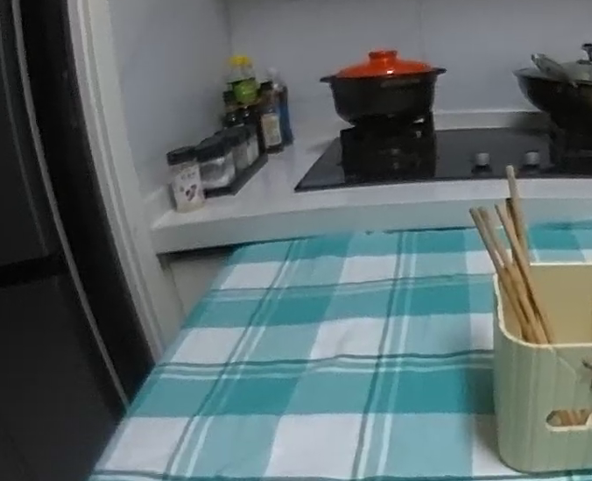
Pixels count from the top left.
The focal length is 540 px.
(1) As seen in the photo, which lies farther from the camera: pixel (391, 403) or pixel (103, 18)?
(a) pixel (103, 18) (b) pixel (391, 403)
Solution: (a)
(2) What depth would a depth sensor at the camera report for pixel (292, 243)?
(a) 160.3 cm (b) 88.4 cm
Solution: (b)
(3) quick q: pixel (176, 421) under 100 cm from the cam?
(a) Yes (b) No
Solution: (a)
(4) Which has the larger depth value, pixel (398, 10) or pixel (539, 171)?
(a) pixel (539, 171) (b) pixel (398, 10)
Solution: (b)
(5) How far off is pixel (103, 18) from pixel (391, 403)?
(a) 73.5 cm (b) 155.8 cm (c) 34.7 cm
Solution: (a)
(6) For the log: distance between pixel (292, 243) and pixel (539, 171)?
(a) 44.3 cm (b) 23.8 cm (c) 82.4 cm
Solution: (a)
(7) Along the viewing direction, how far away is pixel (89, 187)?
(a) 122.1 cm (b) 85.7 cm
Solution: (b)
